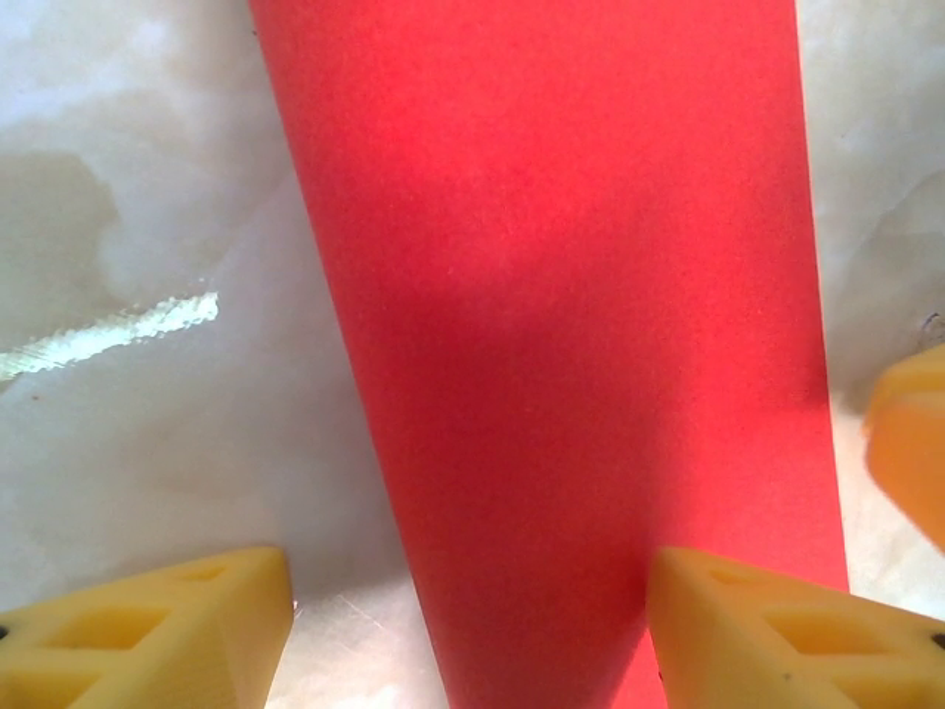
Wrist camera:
The forward offset of the red paper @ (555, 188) from the gripper's fingertips along the approach axis is one inch.
The end-effector-frame vertical offset from the gripper line to the red paper comes out to two inches up.
Relative to my fingers, the red paper is on my right.
